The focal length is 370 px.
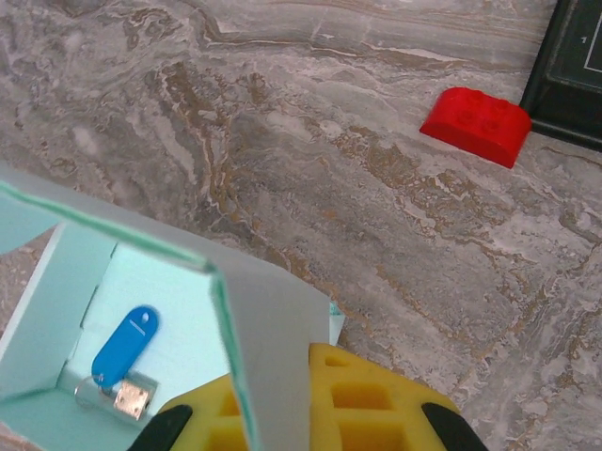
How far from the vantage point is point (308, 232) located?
0.769ft

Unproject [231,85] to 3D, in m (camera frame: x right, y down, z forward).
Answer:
(-0.055, -0.109, 0.284)

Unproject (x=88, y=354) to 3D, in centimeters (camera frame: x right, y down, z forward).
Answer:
(-12.4, 7.5, 21.2)

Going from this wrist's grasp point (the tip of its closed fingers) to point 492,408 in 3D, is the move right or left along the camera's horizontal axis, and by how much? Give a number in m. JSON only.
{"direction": "right", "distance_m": 0.098}

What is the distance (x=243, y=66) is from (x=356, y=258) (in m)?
0.179

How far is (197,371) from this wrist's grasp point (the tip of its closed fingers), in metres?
0.128

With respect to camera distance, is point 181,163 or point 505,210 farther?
point 181,163

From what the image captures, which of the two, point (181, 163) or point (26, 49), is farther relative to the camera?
point (26, 49)

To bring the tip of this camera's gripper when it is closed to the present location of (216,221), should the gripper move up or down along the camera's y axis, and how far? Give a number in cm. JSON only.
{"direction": "up", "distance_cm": 3.9}

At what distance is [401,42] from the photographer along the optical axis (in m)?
0.281

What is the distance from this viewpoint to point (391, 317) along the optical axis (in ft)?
0.692

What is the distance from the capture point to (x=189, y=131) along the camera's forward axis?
273 millimetres

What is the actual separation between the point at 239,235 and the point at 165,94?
0.453ft

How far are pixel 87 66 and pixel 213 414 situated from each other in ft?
1.123

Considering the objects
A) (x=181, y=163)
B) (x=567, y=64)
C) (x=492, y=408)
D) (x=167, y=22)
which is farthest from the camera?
(x=167, y=22)

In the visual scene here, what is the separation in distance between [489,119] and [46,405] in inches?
11.87

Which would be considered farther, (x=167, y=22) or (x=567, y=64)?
(x=167, y=22)

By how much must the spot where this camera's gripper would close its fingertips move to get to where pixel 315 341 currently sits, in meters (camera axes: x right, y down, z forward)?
(0.002, -0.007, -0.002)

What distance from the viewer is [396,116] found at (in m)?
0.258

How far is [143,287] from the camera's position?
216mm

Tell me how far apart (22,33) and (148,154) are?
0.649 ft

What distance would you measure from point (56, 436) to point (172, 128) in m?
0.204

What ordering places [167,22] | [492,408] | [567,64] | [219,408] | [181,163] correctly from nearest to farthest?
[219,408] < [492,408] < [567,64] < [181,163] < [167,22]

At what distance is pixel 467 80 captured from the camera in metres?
0.263

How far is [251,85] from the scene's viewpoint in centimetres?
28.2

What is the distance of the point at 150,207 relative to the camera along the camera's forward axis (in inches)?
9.98

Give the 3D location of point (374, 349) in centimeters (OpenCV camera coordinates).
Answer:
(4.1, 6.9, 20.6)
